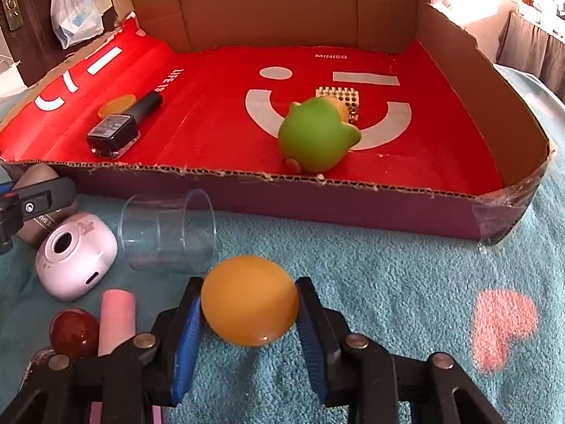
- the orange ball located at x=249, y=301 width estimate (m): 0.037
- line length the dark red ball located at x=74, y=332 to the pink stick located at x=117, y=319 (m): 0.022
- 3D dist the orange ball located at x=249, y=301 to the tray located at x=296, y=194 (m): 0.048
